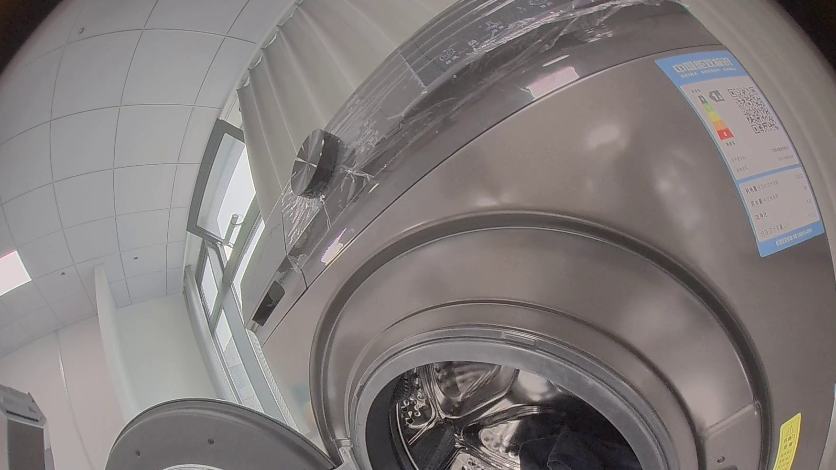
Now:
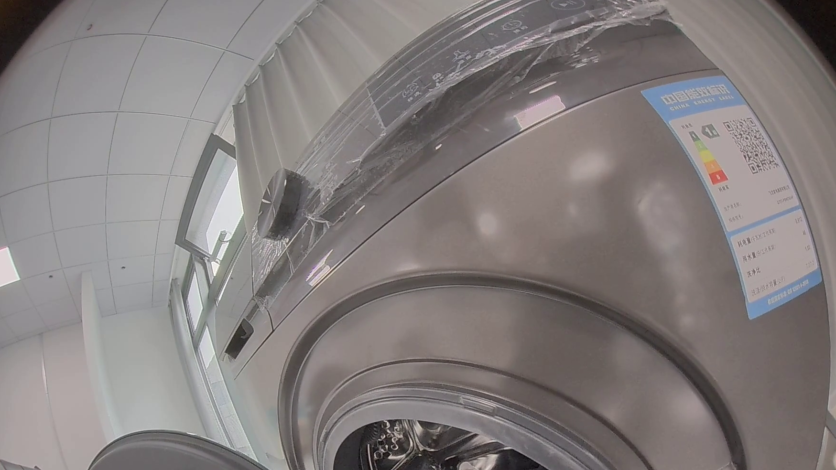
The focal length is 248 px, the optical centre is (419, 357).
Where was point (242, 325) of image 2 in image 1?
[270, 291]
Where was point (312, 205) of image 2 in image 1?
[350, 161]
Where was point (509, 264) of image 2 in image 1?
[547, 204]
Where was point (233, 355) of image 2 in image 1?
[261, 322]
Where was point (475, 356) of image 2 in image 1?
[516, 294]
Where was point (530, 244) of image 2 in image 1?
[566, 186]
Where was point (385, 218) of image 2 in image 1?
[428, 167]
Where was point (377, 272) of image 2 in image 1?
[420, 218]
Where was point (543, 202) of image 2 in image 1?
[575, 150]
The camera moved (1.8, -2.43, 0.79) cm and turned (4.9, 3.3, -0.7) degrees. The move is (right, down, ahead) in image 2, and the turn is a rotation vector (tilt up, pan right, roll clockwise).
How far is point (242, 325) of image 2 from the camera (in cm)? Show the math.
In image 1: (270, 291)
Lens distortion: too large to triangulate
Depth by eye ≈ 25.1 cm
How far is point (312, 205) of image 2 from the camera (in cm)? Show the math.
In image 1: (350, 161)
Lens distortion: too large to triangulate
Depth by eye ≈ 14.7 cm
